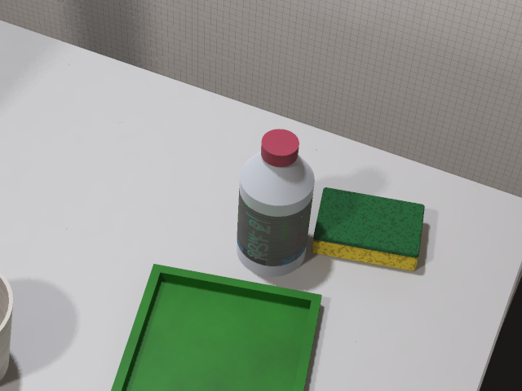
Input: To pick up the bottle seen at (274, 206), how wide is it across in inches? Digits only.
Output: 2.3
Input: Roughly how long would you say the sponge seen at (369, 229) is in inches? Digits only.
Output: 3.6
Input: What is the Euclidean distance between the bottle seen at (274, 206) and the sponge seen at (369, 229) in inches? Digits only.
Output: 4.6
